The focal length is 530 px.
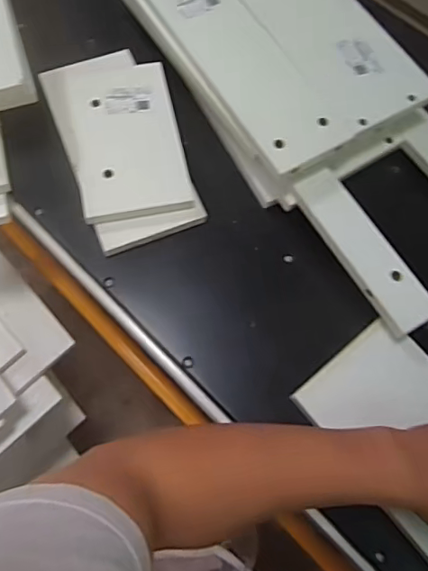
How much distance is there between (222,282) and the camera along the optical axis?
621 mm

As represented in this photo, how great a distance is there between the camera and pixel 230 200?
24.90 inches

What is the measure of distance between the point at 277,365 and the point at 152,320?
0.147 meters

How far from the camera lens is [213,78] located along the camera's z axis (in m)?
0.594

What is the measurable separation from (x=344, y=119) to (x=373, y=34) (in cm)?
13.4

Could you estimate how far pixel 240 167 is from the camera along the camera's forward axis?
2.122 ft

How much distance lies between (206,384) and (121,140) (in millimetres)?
295

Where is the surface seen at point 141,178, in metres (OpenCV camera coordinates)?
(-0.084, -0.125, 0.602)

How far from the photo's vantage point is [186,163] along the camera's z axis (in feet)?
2.010

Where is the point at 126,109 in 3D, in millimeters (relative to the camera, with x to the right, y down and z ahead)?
(-107, -216, 622)

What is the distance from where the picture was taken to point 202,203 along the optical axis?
0.619 meters

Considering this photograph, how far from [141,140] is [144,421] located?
0.965 metres

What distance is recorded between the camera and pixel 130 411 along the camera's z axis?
1.419 meters

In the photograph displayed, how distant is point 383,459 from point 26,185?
472 mm

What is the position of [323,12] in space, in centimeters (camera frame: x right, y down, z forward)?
(14.1, -35.2, 65.3)

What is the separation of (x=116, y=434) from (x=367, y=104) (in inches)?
42.60

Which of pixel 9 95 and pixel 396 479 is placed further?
pixel 9 95

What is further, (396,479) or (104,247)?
(104,247)

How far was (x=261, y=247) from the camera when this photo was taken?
24.78 inches

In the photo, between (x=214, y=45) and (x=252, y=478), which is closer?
(x=252, y=478)

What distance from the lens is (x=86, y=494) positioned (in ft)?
0.982
